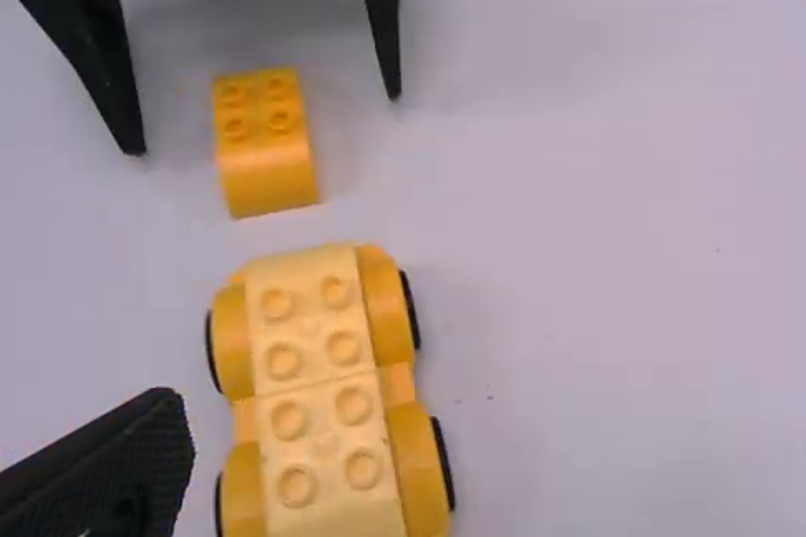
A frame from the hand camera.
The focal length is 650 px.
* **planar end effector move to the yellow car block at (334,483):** Left 1.6 in; down 2.5 in.
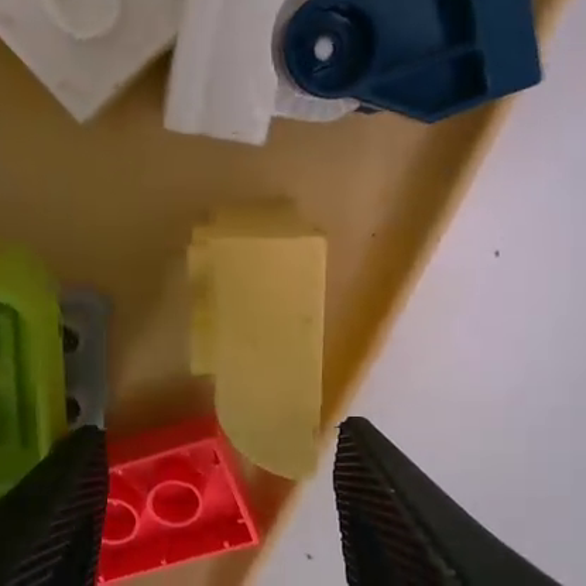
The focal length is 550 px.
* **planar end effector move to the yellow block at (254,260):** Right 0.2 in; up 1.2 in.
